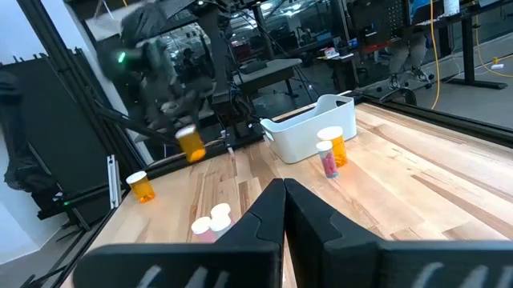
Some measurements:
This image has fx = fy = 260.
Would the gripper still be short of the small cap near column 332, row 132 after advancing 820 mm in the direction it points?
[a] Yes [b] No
b
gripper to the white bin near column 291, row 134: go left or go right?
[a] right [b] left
a
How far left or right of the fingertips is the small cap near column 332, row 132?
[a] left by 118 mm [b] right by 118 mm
b
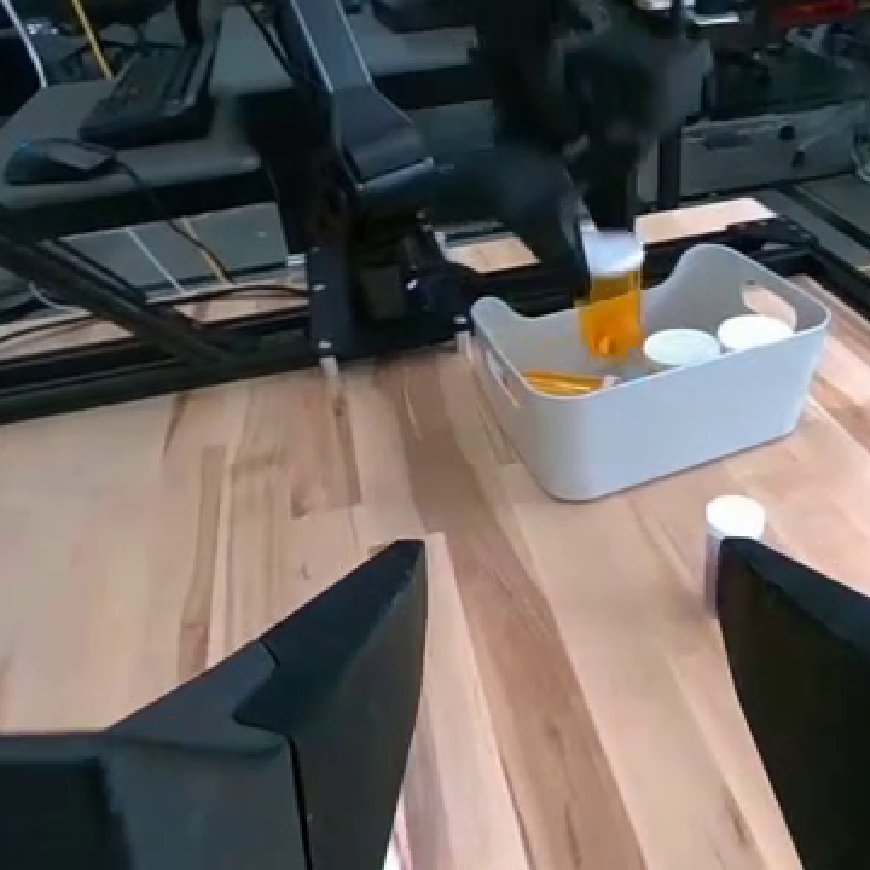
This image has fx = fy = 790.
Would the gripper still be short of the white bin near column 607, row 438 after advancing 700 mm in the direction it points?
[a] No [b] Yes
a
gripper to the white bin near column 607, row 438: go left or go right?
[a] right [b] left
a
